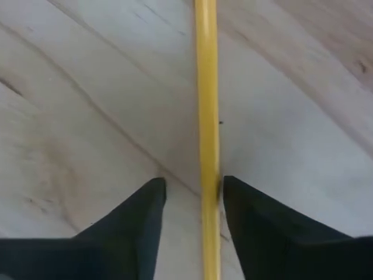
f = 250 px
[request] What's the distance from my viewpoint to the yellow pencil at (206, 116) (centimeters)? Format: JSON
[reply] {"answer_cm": 9.7}
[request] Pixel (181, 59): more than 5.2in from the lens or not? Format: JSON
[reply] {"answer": false}
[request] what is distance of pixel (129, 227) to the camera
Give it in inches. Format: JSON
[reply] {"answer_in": 2.5}
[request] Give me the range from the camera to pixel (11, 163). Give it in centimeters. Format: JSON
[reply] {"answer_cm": 9.5}
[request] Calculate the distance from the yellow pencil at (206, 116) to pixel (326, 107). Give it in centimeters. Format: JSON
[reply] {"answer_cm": 4.7}
